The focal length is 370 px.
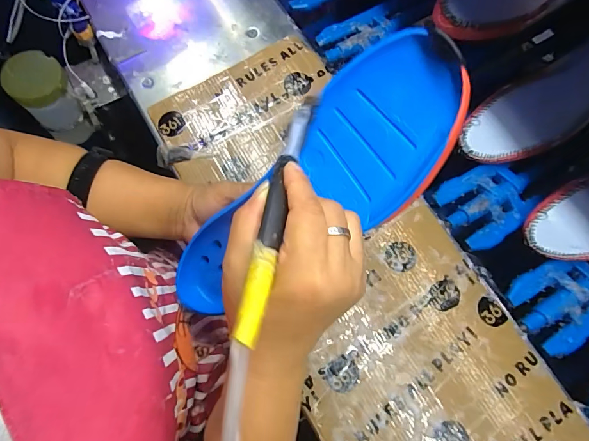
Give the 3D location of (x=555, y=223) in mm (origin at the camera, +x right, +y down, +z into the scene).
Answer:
(304, 3, 450)

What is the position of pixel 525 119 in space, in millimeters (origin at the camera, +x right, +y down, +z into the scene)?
(283, -125, 471)

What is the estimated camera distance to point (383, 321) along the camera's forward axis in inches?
15.63

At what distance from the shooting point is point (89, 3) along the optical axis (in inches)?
19.55

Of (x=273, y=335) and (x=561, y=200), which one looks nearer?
(x=273, y=335)

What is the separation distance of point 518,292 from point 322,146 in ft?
1.069

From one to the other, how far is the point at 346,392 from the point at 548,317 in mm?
252

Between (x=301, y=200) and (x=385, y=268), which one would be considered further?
(x=385, y=268)

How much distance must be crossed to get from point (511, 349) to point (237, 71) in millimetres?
445

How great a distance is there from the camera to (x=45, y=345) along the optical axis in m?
0.179

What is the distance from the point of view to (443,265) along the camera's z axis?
1.366 ft

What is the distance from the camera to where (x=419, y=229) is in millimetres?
426

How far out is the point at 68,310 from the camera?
197mm

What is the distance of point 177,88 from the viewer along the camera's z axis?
1.516ft

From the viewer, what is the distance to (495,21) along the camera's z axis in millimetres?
442

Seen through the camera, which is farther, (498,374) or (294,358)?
(498,374)

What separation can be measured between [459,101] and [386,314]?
241mm

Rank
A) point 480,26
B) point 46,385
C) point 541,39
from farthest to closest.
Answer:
1. point 541,39
2. point 480,26
3. point 46,385

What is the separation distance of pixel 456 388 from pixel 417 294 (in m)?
0.098

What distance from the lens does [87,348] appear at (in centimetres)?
19.6

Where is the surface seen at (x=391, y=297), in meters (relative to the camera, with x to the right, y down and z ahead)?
(0.104, 0.083, 0.404)

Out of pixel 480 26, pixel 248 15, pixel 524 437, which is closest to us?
pixel 524 437

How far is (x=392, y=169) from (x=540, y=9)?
366mm
